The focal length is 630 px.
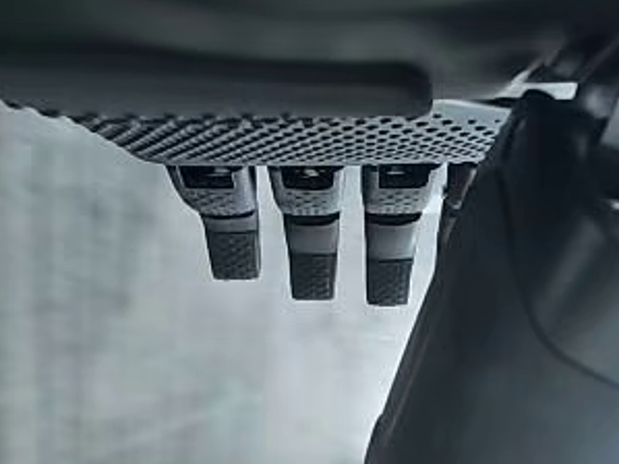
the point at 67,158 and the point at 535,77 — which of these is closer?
the point at 535,77

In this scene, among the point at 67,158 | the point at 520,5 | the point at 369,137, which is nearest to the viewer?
the point at 520,5

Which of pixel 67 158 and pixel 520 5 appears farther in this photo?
pixel 67 158

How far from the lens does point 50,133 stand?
28.74 inches

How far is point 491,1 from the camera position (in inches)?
2.02

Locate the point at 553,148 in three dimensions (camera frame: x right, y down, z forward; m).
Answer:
(0.023, -0.008, 0.059)

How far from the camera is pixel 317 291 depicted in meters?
0.22

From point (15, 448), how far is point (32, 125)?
0.42 metres

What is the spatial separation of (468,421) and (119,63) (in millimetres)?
53

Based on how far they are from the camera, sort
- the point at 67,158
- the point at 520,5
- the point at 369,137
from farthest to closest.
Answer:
the point at 67,158, the point at 369,137, the point at 520,5

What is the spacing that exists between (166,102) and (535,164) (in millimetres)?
40

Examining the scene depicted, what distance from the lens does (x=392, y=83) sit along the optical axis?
6.1 centimetres

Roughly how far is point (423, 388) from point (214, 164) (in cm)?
7.5

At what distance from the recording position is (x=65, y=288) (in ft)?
2.67

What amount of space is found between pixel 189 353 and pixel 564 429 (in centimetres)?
102.5

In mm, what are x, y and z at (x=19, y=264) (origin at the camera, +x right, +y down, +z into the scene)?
(-332, 39, 751)

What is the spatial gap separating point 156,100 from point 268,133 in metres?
0.04

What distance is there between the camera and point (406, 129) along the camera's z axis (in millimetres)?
96

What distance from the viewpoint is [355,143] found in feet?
0.36

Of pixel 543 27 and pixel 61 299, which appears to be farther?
pixel 61 299

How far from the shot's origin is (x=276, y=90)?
0.06 m

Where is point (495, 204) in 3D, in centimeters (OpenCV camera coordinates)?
(1.9, -0.3, 6.4)

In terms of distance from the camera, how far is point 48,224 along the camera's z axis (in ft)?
2.50
